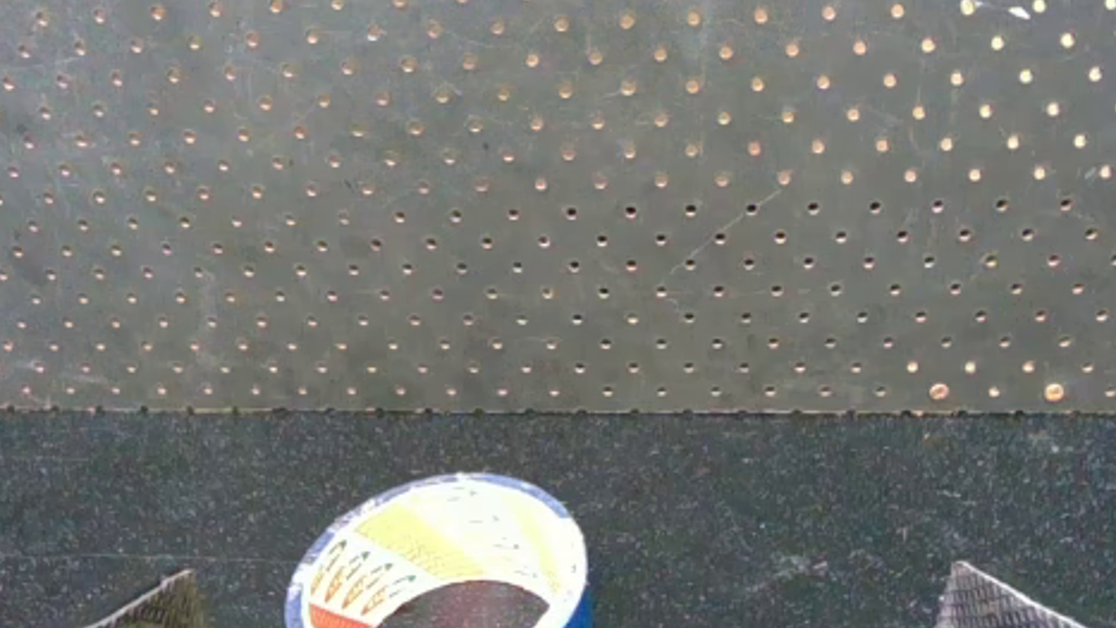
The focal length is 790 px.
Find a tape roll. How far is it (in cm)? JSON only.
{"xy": [452, 531], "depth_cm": 28.7}
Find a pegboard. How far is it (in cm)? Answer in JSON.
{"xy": [777, 154], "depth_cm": 31.8}
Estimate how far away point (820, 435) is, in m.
0.359
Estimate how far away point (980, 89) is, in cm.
29.8
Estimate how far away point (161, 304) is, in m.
0.382
